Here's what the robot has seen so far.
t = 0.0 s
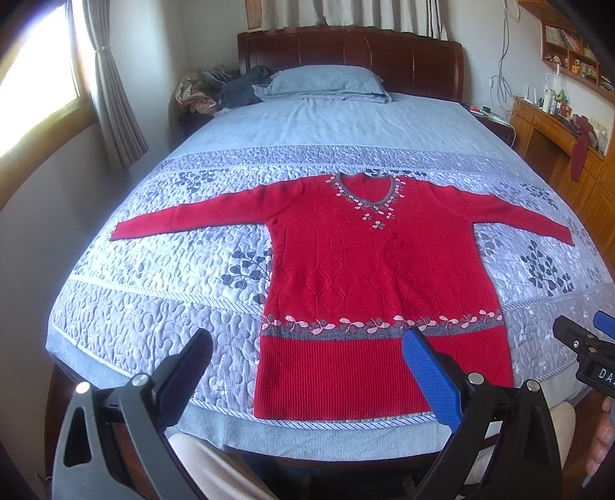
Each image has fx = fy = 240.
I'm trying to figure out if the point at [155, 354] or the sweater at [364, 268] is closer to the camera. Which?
the point at [155, 354]

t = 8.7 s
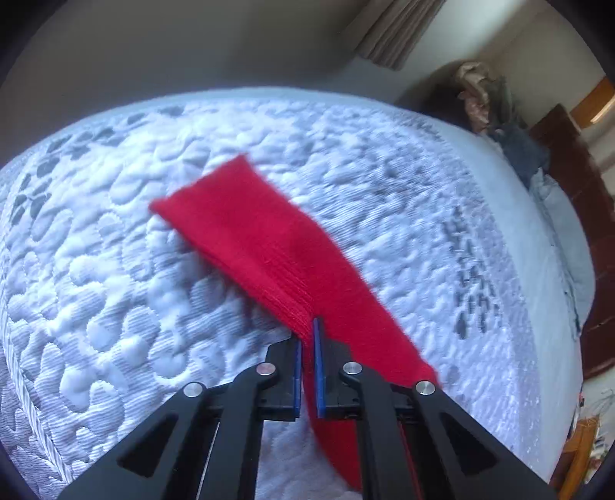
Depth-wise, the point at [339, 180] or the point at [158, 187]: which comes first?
the point at [158, 187]

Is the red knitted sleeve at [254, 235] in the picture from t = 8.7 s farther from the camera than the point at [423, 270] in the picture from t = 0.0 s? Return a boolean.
false

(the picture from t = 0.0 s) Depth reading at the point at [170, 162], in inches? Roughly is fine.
roughly 31 inches

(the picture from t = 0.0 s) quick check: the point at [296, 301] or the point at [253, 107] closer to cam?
the point at [296, 301]

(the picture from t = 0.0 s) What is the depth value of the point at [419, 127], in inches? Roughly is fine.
roughly 35 inches

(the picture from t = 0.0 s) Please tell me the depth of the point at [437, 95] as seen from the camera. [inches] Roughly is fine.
roughly 53 inches

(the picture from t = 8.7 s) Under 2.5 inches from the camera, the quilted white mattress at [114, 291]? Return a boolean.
false

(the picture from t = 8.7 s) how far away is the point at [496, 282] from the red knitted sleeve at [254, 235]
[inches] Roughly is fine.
roughly 13 inches

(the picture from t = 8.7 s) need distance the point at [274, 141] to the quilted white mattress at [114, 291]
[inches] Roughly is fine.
roughly 6 inches

